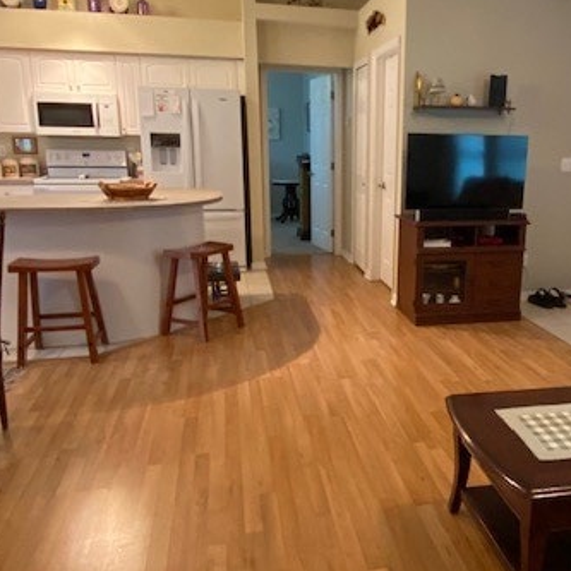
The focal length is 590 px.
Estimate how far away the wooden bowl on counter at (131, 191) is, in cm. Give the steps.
Edges: (99, 187), (156, 187)
Actual size ≈ 37.6 cm
Size in pixels = 156 - 99 = 57 px
Depth = focal length * actual size / size in pixels = 590 * 37.6 / 57 = 389.2 cm
